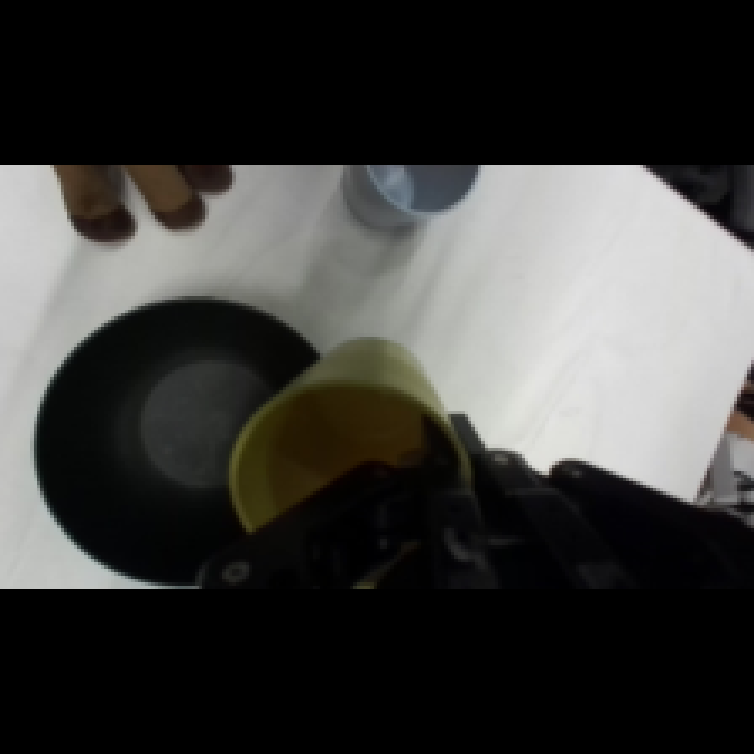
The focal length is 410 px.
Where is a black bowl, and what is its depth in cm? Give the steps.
Position in the image: (82, 442)
Opposite edges: (101, 561), (211, 300)
Size in the image = √((211 - 101)² + (561 - 300)²) = 283 px
Actual size ≈ 16.4 cm
Distance = focal length · actual size / size in the image = 410 · 16.4 / 283 = 23.8 cm
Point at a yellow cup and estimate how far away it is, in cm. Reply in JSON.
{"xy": [345, 435], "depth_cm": 20.0}
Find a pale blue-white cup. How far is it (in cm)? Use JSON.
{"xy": [408, 190], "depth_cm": 32.1}
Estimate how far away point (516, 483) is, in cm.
10.7
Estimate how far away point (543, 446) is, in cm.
39.6
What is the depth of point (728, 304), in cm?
45.0
